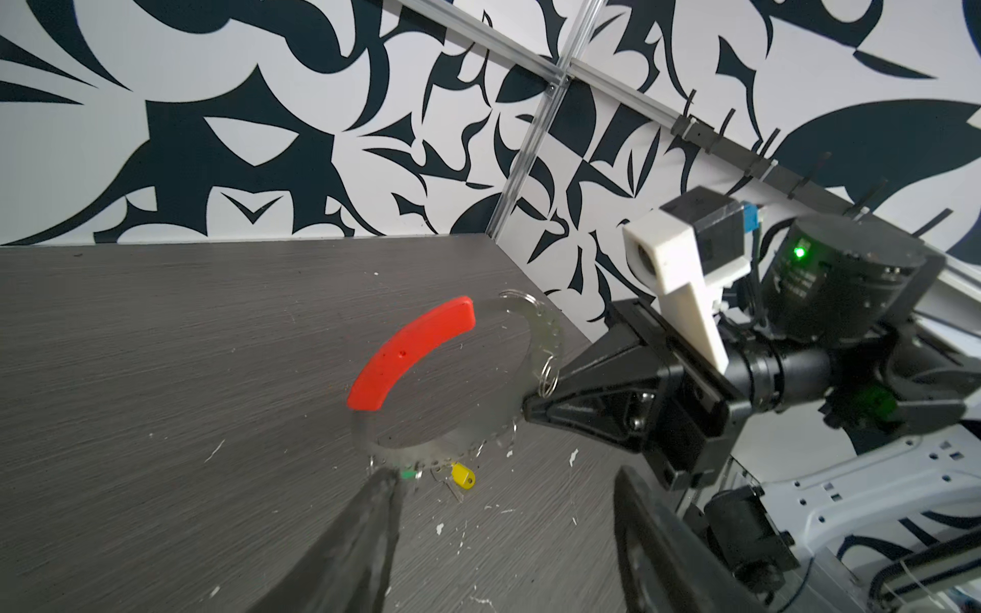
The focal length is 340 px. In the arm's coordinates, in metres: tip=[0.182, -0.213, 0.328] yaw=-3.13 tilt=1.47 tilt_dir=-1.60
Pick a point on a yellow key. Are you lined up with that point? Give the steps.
Yellow key: at (465, 477)
Spot straight below the gripper: below the image
Error right in the image ≈ 0.090 m
Error up in the image ≈ 0.192 m
Image right, in the arm's axes = (cos(yaw), sin(yaw)) = (cos(-3.13), sin(-3.13)) = (-1.000, -0.012)
Image up, in the arm's axes = (-sin(yaw), cos(yaw)) = (0.012, -1.000)
Move = error right * image right + error up * image up = 0.090 * (-1.000, -0.012) + 0.192 * (0.012, -1.000) = (-0.088, -0.193) m
Goal = tip + move = (0.182, -0.213) + (-0.088, -0.193) = (0.094, -0.406) m
Length of the move = sqrt((-0.088)^2 + (-0.193)^2) = 0.212 m
Lined up (within 0.02 m)? 0.212 >= 0.02, so no
